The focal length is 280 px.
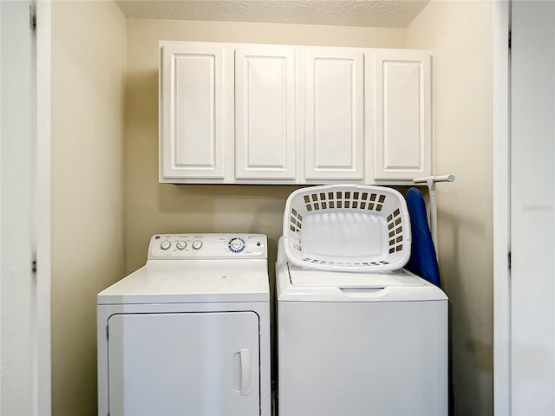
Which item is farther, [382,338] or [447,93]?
[447,93]

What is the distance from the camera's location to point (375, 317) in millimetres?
1118

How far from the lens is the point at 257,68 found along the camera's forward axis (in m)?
1.56

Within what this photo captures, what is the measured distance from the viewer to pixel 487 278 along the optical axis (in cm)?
125

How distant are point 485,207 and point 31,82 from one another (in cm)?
175

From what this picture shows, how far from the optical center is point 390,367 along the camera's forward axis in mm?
1110

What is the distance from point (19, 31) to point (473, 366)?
2179 millimetres

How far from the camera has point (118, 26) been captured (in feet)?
5.67

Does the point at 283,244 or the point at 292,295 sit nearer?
the point at 292,295

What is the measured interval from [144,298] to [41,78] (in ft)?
2.61

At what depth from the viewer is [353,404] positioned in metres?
1.10

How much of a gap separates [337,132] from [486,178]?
759 millimetres

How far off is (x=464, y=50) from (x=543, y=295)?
3.86 feet

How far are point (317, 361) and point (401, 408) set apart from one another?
1.29 feet

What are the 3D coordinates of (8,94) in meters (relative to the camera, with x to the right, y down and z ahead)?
(-0.76, -0.32, 0.78)

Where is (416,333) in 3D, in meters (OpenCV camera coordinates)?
(0.57, 0.51, 1.12)

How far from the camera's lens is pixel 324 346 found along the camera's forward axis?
3.61ft

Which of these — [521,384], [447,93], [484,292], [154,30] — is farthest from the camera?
[154,30]

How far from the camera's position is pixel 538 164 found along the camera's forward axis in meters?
0.89

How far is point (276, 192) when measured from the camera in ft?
6.33

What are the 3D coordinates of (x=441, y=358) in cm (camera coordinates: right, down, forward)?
(67, 62, 113)

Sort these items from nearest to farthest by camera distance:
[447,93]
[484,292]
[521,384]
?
[521,384], [484,292], [447,93]

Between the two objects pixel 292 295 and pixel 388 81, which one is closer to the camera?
pixel 292 295
